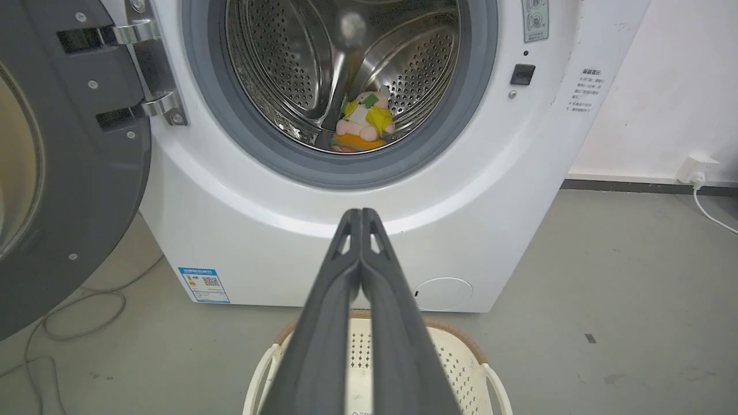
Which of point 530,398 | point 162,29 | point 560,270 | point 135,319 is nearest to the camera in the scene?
point 162,29

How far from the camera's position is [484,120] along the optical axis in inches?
13.57

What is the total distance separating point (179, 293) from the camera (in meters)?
0.618

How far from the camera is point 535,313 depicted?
602 mm

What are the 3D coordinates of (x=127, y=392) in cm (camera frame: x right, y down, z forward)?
(-40.6, 33.1, 45.8)

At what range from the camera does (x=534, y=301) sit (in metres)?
0.628

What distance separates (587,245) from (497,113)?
682 millimetres

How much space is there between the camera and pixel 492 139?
357mm

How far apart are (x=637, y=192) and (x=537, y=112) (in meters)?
1.039

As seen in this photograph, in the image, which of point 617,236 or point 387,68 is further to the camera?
point 617,236

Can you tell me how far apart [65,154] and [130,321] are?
46.2cm

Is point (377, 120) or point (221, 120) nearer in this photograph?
point (221, 120)

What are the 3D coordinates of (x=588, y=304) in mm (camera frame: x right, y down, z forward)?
(520, 241, 625)

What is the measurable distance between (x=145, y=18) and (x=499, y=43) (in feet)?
1.224

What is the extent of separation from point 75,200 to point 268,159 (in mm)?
206

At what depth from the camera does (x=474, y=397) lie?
0.375m

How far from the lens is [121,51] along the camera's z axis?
26.8 cm

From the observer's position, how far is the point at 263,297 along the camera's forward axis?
0.548 metres

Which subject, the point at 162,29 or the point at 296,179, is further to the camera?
the point at 296,179

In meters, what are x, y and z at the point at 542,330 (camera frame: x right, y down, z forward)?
(0.372, 0.273, 0.571)

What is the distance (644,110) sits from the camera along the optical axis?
81.3cm

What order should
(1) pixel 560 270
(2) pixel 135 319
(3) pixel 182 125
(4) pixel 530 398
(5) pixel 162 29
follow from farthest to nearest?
(1) pixel 560 270 → (2) pixel 135 319 → (4) pixel 530 398 → (3) pixel 182 125 → (5) pixel 162 29

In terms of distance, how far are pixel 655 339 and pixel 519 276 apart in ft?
0.956
